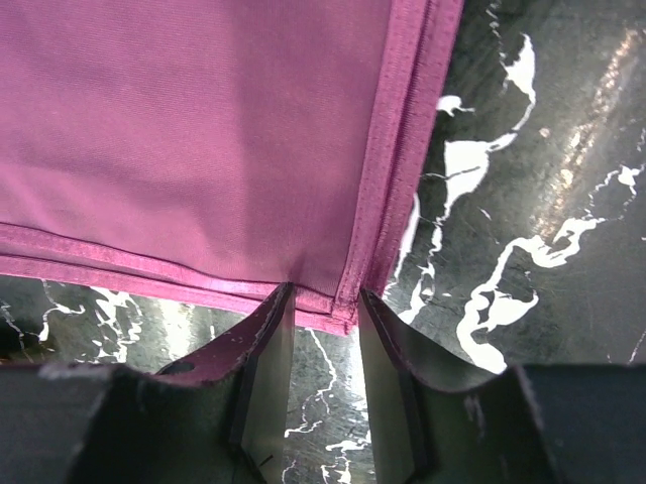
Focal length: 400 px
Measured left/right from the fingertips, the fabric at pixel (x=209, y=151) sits 0.04 meters left.
